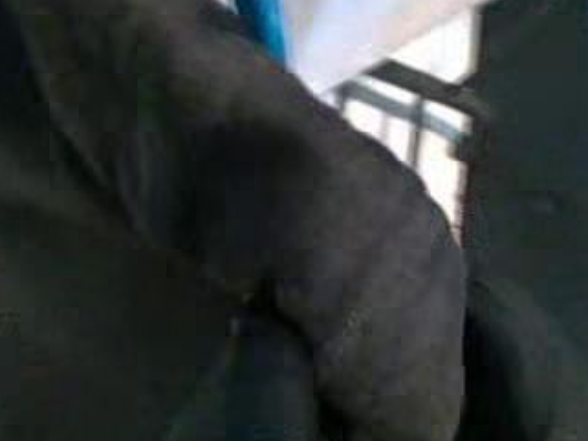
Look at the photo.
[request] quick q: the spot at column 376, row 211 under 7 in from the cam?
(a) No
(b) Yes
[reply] (b) Yes
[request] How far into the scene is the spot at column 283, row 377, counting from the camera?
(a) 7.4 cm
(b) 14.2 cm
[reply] (a) 7.4 cm
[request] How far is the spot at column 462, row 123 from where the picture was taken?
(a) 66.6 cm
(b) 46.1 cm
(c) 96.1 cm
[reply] (c) 96.1 cm
